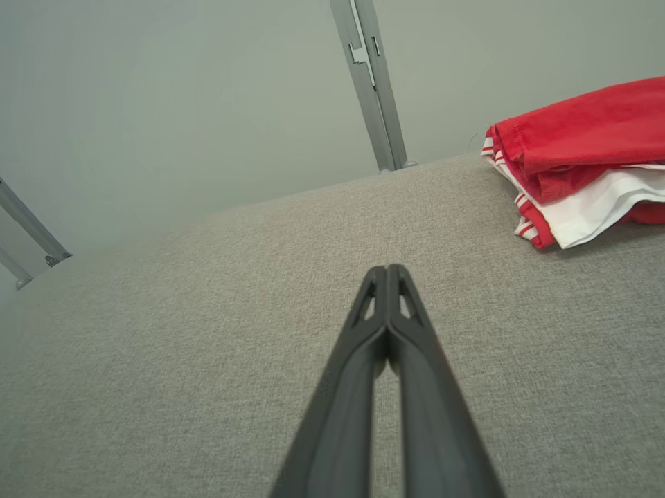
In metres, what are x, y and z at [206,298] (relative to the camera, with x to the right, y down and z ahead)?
(-0.111, 0.044, 0.320)

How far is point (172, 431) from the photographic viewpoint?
22.1 centimetres

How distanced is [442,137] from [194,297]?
492 millimetres

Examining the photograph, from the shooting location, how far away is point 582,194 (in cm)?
21.8

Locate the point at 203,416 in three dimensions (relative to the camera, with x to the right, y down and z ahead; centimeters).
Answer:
(-8.0, 10.4, 22.3)

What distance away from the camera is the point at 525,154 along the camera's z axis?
0.236m

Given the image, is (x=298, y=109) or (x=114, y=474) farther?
(x=298, y=109)

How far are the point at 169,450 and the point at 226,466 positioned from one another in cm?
4.5

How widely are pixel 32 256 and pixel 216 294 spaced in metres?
0.941

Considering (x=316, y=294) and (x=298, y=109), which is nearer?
(x=316, y=294)

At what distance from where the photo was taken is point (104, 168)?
2.652 feet

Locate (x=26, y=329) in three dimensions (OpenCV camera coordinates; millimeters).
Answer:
(-336, 89, 404)

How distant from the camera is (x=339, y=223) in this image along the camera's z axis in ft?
1.148

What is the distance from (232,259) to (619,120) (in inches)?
14.34

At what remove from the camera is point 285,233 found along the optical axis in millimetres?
369

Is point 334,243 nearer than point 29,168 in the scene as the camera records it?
Yes

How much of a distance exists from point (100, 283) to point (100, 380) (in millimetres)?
184

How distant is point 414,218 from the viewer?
310 millimetres

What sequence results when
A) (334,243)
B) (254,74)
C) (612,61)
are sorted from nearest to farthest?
(334,243), (612,61), (254,74)

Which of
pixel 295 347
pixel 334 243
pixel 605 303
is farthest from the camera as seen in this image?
pixel 334 243

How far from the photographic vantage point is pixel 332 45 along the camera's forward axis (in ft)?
1.852

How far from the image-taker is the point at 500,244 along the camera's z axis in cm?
24.4

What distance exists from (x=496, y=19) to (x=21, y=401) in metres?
0.708
